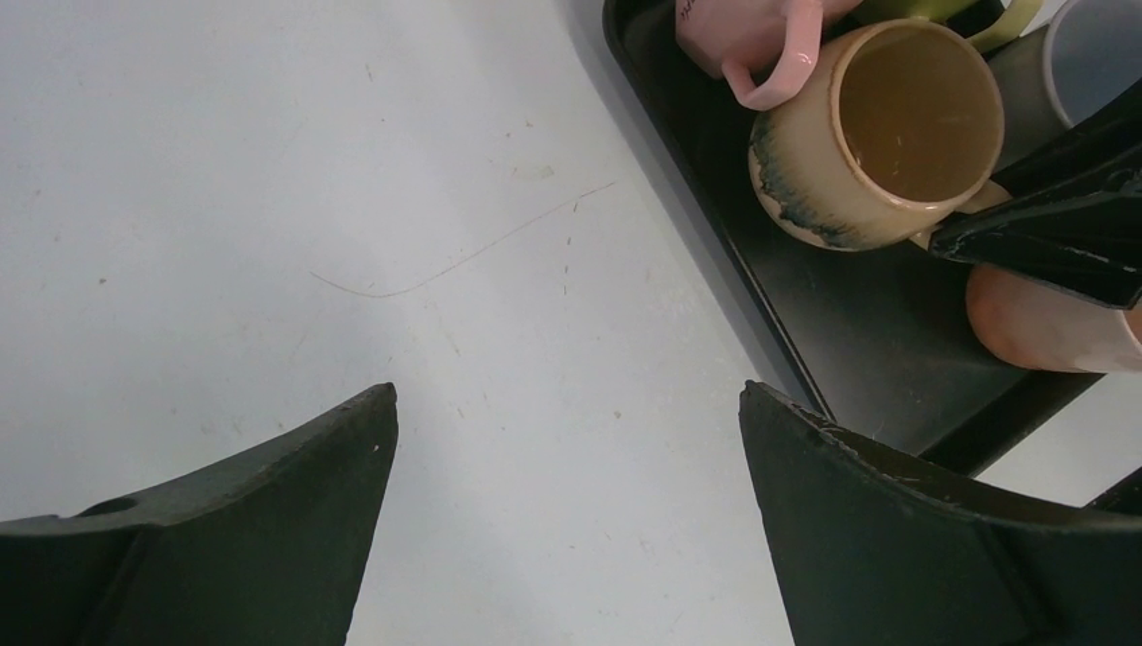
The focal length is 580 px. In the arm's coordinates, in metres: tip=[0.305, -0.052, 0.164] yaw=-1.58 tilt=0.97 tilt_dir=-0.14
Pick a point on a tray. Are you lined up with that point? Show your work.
Tray: at (861, 338)
Spot straight below the gripper: (520, 387)
Gap right in the picture ~ 0.203 m
Gap up in the picture ~ 0.027 m
Picture right, in the arm's axes = (cos(yaw), sin(yaw)) = (cos(-1.58), sin(-1.58)) = (-0.009, -1.000)
Picture up, in the arm's axes = (-sin(yaw), cos(yaw)) = (1.000, -0.009)
Move = gap right * picture right + gap up * picture up = 0.203 * (-0.009, -1.000) + 0.027 * (1.000, -0.009) = (0.025, -0.203) m
Target = tip + move = (0.305, -0.052) + (0.025, -0.203) = (0.330, -0.255) m
Length of the move = sqrt(0.025**2 + (-0.203)**2) = 0.205 m
Lined up (within 0.02 m)? 0.205 >= 0.02, so no
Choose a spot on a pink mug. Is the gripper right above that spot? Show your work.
Pink mug: at (734, 32)
Spot straight below the gripper: (520, 387)
Gap right in the picture ~ 0.096 m
Gap up in the picture ~ 0.166 m
Picture right, in the arm's axes = (cos(yaw), sin(yaw)) = (cos(-1.58), sin(-1.58)) = (-0.009, -1.000)
Picture up, in the arm's axes = (-sin(yaw), cos(yaw)) = (1.000, -0.009)
Move = gap right * picture right + gap up * picture up = 0.096 * (-0.009, -1.000) + 0.166 * (1.000, -0.009) = (0.165, -0.097) m
Target = tip + move = (0.305, -0.052) + (0.165, -0.097) = (0.470, -0.149) m
Length of the move = sqrt(0.165**2 + (-0.097)**2) = 0.191 m
Lined up (within 0.02 m)? 0.191 >= 0.02, so no
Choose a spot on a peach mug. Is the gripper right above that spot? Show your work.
Peach mug: at (1037, 323)
Spot straight below the gripper: (520, 387)
Gap right in the picture ~ 0.277 m
Gap up in the picture ~ 0.032 m
Picture right, in the arm's axes = (cos(yaw), sin(yaw)) = (cos(-1.58), sin(-1.58)) = (-0.009, -1.000)
Picture up, in the arm's axes = (-sin(yaw), cos(yaw)) = (1.000, -0.009)
Move = gap right * picture right + gap up * picture up = 0.277 * (-0.009, -1.000) + 0.032 * (1.000, -0.009) = (0.030, -0.277) m
Target = tip + move = (0.305, -0.052) + (0.030, -0.277) = (0.335, -0.329) m
Length of the move = sqrt(0.030**2 + (-0.277)**2) = 0.279 m
Lined up (within 0.02 m)? 0.279 >= 0.02, so no
